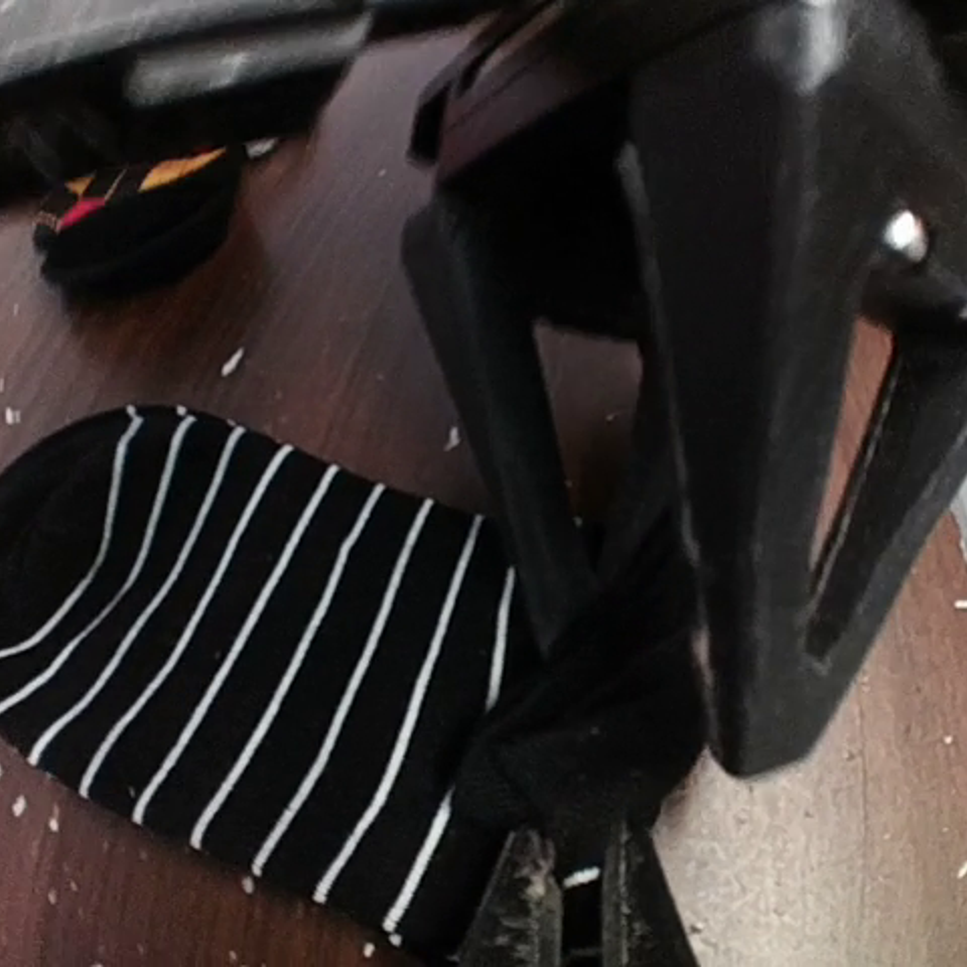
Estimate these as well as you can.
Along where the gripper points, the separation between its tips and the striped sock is 0.9 in.
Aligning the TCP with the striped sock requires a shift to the left.
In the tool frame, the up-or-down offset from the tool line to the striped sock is 0.7 in up.
